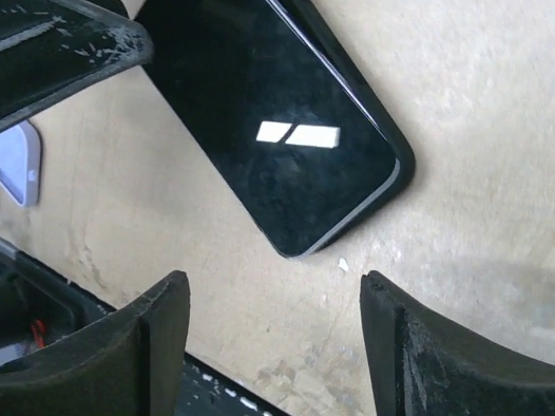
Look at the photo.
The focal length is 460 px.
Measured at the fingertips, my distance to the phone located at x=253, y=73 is 102 mm.
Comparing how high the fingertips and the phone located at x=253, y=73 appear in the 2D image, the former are lower.
